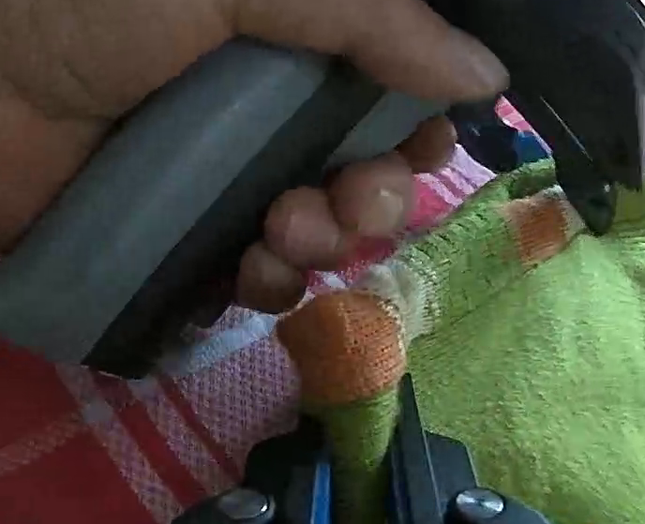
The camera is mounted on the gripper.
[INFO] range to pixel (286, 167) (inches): 4.6
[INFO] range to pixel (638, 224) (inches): 8.8
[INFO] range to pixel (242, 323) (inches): 6.6
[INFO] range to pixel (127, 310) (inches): 4.3
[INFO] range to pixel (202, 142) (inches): 4.1
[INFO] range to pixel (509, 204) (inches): 7.5
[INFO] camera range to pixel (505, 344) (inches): 6.2
